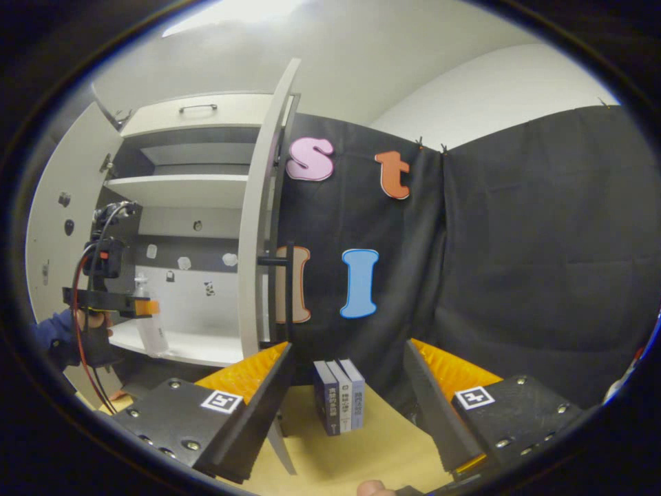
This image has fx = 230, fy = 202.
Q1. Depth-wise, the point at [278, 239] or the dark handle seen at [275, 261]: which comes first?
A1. the dark handle seen at [275, 261]

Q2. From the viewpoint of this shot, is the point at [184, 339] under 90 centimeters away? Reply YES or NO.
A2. YES

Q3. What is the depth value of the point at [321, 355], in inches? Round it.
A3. 31 inches

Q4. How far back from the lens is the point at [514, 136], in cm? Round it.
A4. 60 centimeters

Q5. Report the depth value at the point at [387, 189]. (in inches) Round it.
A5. 36 inches

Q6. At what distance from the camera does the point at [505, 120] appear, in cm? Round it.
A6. 65 centimeters

